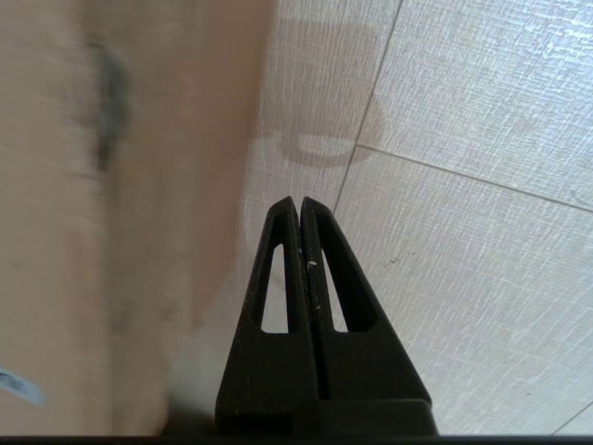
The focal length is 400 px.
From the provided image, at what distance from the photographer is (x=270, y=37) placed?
19.6cm

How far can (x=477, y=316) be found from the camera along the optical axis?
0.257 m

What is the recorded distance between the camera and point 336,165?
22.2cm

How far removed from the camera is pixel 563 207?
207 millimetres

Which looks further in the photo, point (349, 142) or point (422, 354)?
point (422, 354)

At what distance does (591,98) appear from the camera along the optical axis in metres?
0.178

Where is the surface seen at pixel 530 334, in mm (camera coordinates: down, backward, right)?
(68, -255, 142)

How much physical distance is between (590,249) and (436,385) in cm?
14.4

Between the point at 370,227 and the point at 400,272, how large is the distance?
0.037 m

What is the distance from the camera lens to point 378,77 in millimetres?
192

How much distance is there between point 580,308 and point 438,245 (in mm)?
87

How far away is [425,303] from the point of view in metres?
0.261

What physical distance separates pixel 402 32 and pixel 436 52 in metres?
0.018

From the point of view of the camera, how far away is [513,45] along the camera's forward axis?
0.569 ft

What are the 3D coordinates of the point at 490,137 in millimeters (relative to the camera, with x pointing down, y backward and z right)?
(-40, -196, 91)

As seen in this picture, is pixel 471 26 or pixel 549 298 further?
pixel 549 298

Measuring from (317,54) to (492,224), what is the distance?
127mm

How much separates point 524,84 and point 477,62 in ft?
0.074

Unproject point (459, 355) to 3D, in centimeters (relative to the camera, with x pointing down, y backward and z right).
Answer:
(9.0, -27.9, 11.0)

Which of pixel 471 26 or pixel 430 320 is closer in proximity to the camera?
pixel 471 26

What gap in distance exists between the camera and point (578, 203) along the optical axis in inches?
8.04
